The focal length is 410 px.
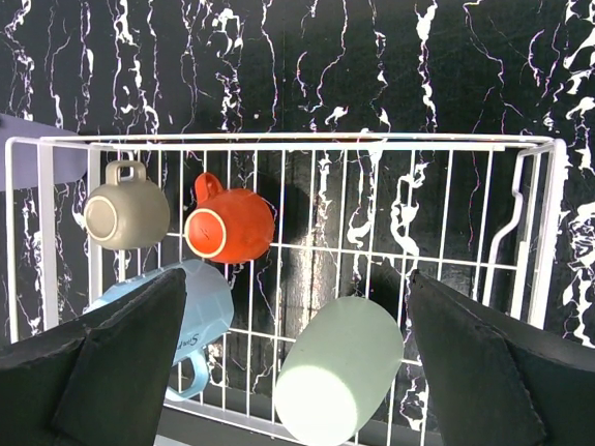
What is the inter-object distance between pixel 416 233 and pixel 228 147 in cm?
18.3

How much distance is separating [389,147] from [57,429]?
0.906 feet

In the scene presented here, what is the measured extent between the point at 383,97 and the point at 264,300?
224 mm

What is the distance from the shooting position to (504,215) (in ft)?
1.062

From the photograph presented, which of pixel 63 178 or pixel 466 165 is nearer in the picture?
pixel 466 165

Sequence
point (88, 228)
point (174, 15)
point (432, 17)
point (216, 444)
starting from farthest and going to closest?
point (216, 444)
point (174, 15)
point (88, 228)
point (432, 17)

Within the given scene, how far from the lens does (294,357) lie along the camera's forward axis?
24.3 cm

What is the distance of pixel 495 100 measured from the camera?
318 mm

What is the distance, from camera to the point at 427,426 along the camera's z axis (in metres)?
0.362

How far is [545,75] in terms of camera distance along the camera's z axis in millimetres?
304

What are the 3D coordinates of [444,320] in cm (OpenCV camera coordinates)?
(4.1, 2.7, 11.2)

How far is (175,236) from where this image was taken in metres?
0.445

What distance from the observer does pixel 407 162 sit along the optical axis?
0.347 metres

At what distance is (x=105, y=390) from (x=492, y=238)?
31.4 centimetres

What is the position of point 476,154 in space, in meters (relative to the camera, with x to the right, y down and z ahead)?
(0.145, -0.055, 0.327)

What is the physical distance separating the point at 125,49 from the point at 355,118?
0.896ft

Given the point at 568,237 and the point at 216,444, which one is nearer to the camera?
the point at 568,237

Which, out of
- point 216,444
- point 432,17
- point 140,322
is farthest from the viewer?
point 216,444

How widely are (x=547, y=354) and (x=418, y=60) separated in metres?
0.311

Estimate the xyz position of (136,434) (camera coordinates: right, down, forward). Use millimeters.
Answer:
(-43, 56, 106)

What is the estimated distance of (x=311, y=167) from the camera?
379mm

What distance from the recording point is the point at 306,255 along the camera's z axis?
39.0cm

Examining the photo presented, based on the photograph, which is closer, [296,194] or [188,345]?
[188,345]
